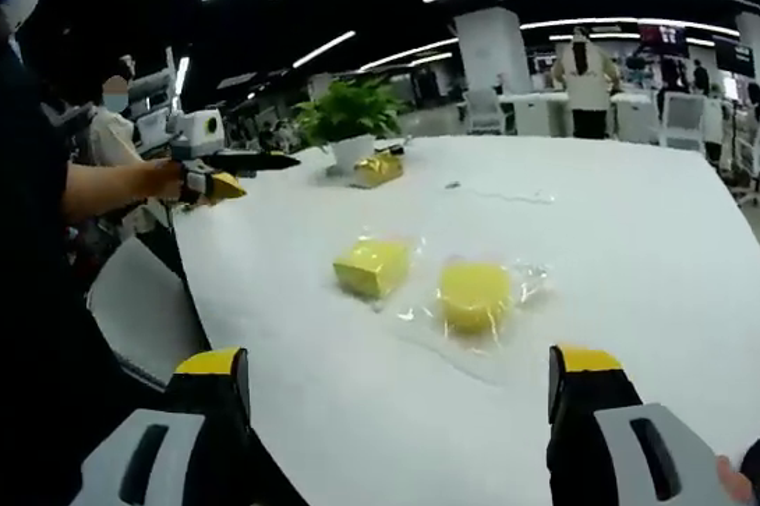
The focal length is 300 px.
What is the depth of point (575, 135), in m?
2.360
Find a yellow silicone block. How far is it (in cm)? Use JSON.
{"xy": [371, 269], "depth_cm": 36.3}
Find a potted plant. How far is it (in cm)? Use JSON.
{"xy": [356, 112], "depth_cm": 89.3}
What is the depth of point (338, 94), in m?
0.875
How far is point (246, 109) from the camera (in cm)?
470.8
